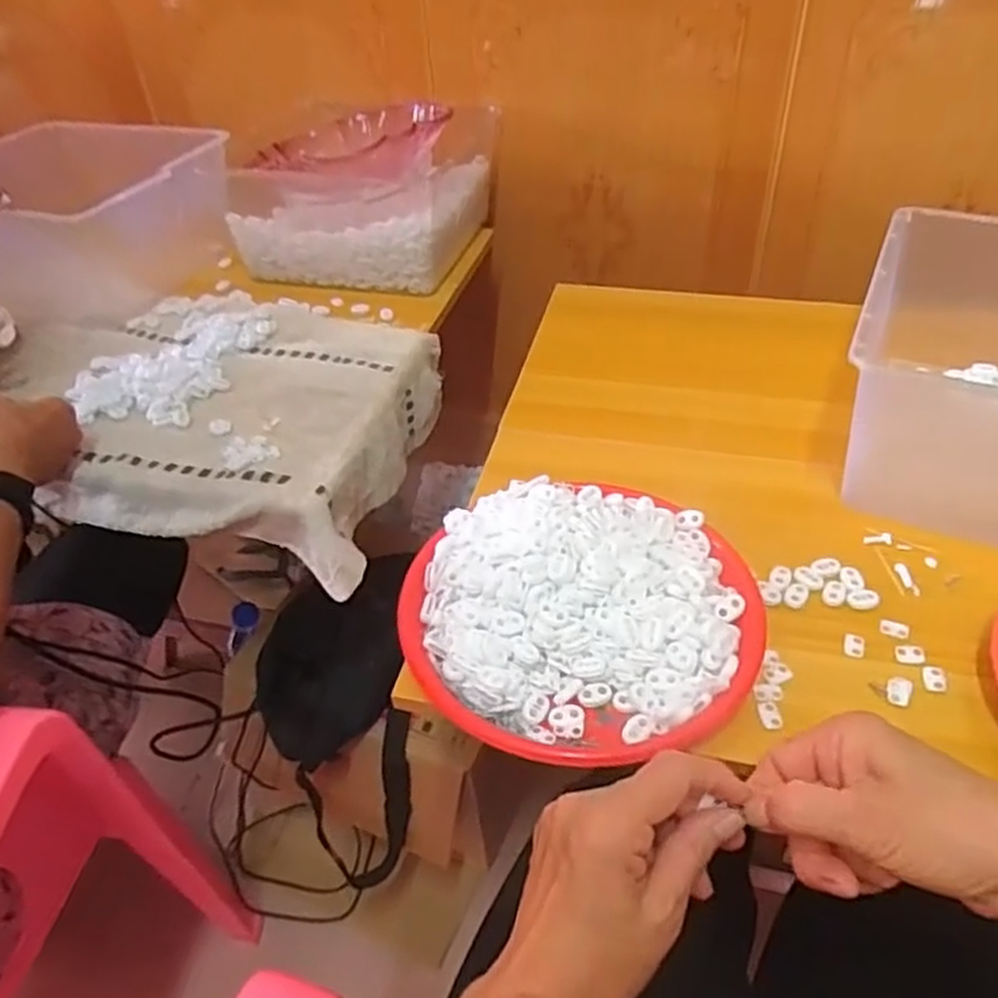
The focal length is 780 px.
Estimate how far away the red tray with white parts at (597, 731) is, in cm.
54.5
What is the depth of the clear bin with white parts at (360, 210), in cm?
95.7
